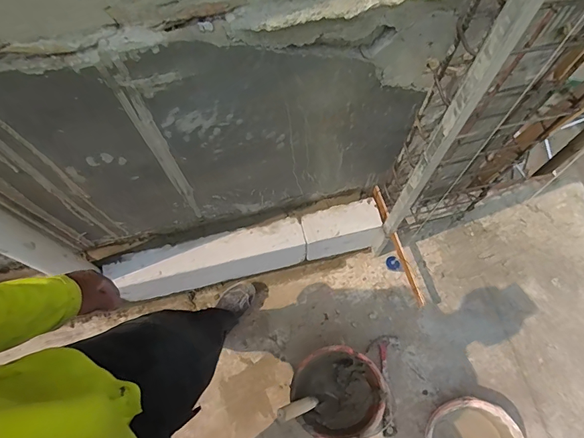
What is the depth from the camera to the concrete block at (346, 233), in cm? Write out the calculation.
Opposite edges: (304, 238), (381, 220)
Real size across the line of sight: about 26.2 cm
Apparent size = sqrt((381 - 304)^2 + (238 - 220)^2) = 79 px
Focal length: about 390 px
Depth = focal length * real size / apparent size = 390 * 26.2 / 79 = 129.3 cm
